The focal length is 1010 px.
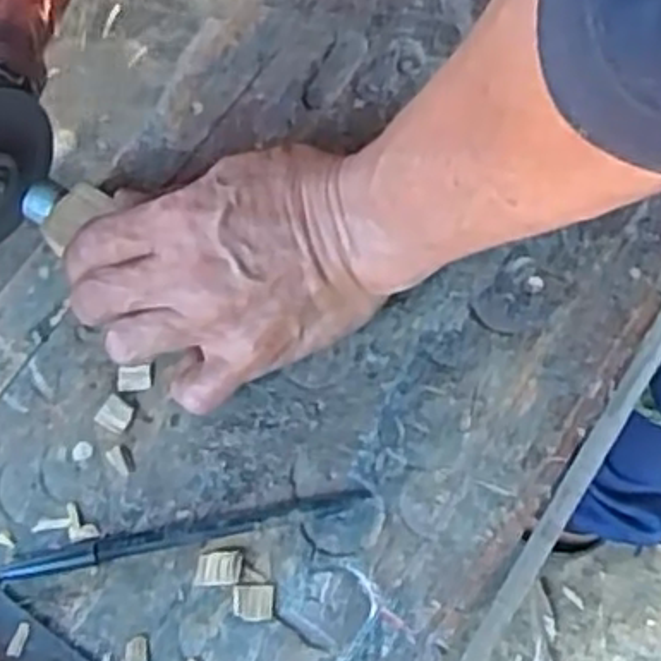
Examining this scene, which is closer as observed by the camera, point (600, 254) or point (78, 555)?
point (78, 555)

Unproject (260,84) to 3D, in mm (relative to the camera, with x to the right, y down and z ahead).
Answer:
(-35, -121, 506)

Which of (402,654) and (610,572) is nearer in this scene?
(402,654)

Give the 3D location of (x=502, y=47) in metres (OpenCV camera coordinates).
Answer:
(0.046, -0.076, 0.275)

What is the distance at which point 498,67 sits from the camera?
0.916ft

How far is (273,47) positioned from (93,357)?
0.18 meters

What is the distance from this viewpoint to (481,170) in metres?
0.31

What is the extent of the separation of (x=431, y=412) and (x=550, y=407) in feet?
0.17

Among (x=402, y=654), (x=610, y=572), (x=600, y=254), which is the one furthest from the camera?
(x=610, y=572)

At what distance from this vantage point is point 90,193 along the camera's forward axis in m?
0.46

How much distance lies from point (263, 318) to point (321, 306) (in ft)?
0.08

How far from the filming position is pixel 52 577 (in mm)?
420

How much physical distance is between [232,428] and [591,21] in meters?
0.26

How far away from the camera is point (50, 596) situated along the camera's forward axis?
16.44 inches

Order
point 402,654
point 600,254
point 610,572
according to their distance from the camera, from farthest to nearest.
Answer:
point 610,572, point 600,254, point 402,654

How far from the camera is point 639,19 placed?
0.20 meters

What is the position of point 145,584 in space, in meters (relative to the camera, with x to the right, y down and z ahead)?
(-0.078, 0.107, 0.418)

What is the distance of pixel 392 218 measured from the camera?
36.7 cm

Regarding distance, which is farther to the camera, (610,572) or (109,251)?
(610,572)

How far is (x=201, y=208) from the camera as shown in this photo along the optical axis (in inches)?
15.87

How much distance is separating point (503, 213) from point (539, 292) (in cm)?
15.0

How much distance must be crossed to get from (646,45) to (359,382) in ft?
0.85

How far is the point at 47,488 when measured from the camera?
17.16 inches
